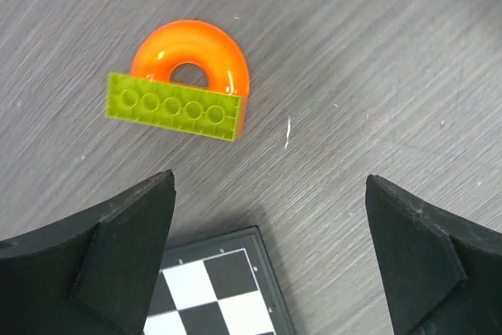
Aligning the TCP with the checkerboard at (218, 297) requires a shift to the left.
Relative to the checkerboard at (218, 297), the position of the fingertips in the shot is higher.
